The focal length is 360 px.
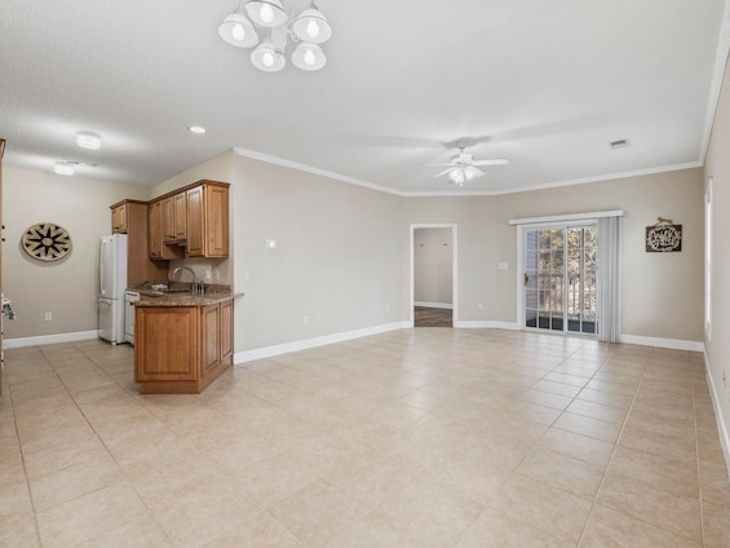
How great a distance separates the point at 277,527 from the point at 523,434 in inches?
73.7

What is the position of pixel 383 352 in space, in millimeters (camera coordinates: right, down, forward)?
(258, 1137, 5257)

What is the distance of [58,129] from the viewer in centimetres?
400

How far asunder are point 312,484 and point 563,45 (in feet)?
10.8

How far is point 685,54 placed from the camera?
2.64 meters

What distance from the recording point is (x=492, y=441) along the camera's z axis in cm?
260

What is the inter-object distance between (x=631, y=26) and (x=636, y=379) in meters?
3.46

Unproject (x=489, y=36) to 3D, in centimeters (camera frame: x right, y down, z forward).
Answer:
(83, -159, 243)

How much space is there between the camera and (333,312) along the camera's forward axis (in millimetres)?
5927

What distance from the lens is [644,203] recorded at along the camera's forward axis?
5674 millimetres

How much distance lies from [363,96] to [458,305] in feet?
16.6

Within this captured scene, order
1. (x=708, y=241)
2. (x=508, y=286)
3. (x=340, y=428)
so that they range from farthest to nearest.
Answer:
1. (x=508, y=286)
2. (x=708, y=241)
3. (x=340, y=428)

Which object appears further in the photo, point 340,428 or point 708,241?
point 708,241

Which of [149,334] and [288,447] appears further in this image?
[149,334]

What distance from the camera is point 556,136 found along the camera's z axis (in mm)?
4243

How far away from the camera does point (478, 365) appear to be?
4.57m

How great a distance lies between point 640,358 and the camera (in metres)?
4.89

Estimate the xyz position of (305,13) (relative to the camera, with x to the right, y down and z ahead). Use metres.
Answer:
(-0.31, -1.34, 1.85)

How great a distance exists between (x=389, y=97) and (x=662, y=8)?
6.20 feet

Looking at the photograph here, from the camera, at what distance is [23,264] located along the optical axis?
557 cm

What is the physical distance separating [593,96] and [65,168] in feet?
21.6

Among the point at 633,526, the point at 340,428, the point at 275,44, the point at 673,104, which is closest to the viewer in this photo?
the point at 633,526

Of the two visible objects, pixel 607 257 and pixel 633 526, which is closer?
pixel 633 526
